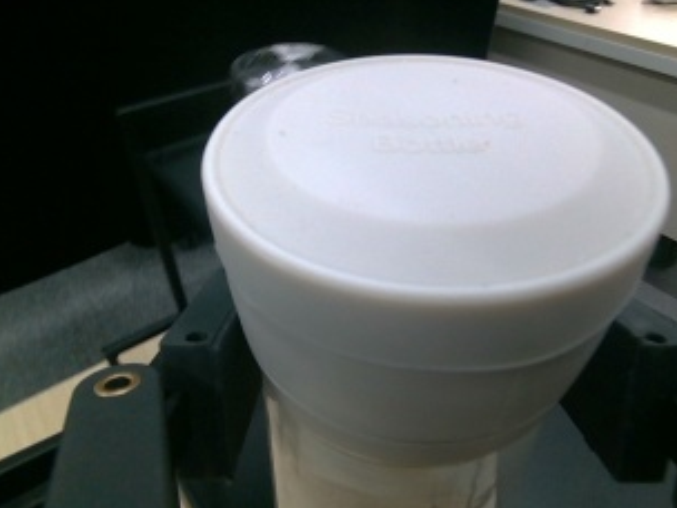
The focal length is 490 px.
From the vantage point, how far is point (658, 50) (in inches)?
52.63

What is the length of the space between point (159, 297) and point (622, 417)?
4.998 ft

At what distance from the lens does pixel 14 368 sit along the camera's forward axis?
49.98 inches

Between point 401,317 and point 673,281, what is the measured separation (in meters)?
2.04

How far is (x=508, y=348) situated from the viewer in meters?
0.05

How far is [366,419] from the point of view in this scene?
0.06 meters

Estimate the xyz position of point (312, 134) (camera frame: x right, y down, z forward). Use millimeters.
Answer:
(-3, -16, 65)

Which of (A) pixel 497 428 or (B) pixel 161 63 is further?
(B) pixel 161 63

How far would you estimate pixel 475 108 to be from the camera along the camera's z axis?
2.75 inches

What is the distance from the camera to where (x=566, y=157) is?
6.1cm

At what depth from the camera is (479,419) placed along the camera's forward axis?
0.194 ft

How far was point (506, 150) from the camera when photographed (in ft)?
0.20

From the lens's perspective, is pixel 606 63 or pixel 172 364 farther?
pixel 606 63

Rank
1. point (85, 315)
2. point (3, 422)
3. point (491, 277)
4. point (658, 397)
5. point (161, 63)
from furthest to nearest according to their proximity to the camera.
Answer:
point (85, 315) > point (161, 63) > point (3, 422) > point (658, 397) > point (491, 277)

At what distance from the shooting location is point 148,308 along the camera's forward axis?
1444mm

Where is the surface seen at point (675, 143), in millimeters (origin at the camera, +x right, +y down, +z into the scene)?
(1017, -333, 1413)

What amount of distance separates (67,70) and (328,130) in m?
1.12

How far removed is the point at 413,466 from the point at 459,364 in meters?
0.02

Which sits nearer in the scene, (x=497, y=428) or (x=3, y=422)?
(x=497, y=428)

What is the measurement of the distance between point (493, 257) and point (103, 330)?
1500 millimetres

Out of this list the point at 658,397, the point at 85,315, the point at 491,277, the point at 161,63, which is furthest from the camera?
the point at 85,315

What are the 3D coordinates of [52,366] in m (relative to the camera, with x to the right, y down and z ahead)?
(-0.744, 0.293, 1.281)

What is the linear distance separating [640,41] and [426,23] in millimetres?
844
